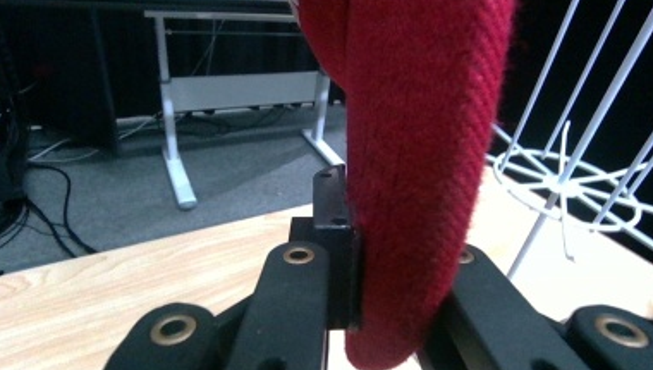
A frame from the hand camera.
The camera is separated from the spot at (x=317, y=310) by 2.4 inches.
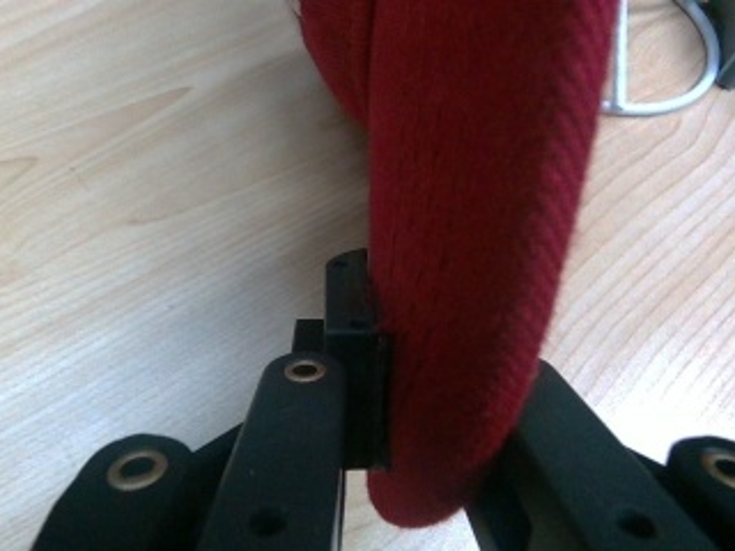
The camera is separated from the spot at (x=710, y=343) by 7.7 inches.
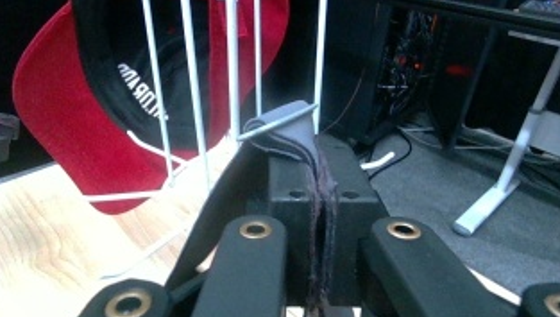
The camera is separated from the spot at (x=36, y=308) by 15.5 inches.
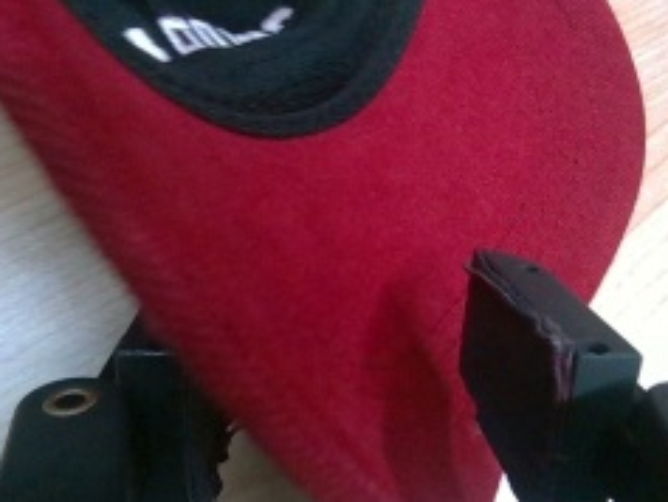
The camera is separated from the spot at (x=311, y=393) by 4.1 inches.
